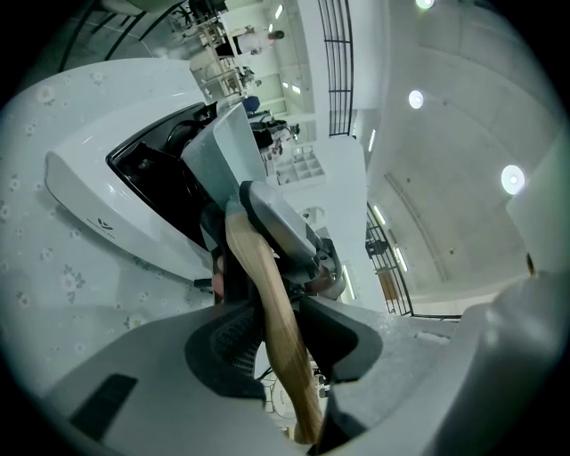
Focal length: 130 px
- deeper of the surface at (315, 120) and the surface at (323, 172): the surface at (315, 120)
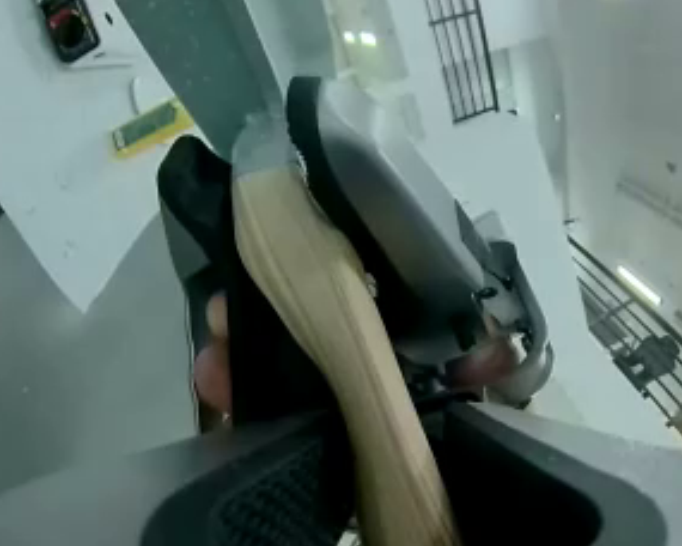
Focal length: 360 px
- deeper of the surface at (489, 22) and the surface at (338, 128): the surface at (489, 22)
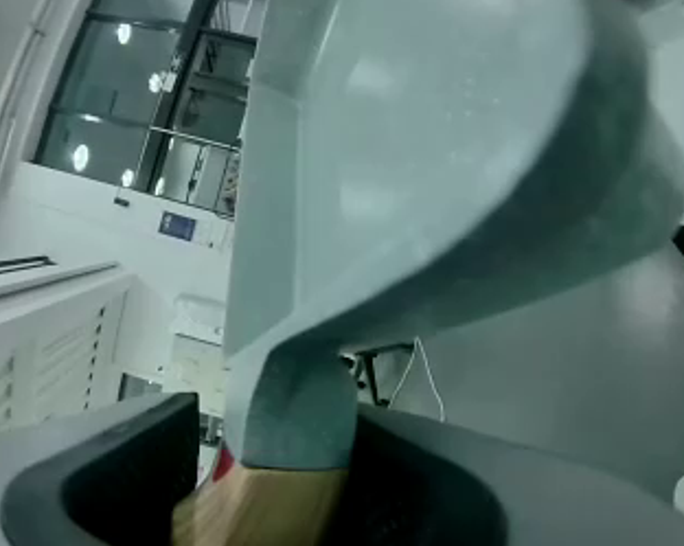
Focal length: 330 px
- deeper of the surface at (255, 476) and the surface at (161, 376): the surface at (161, 376)
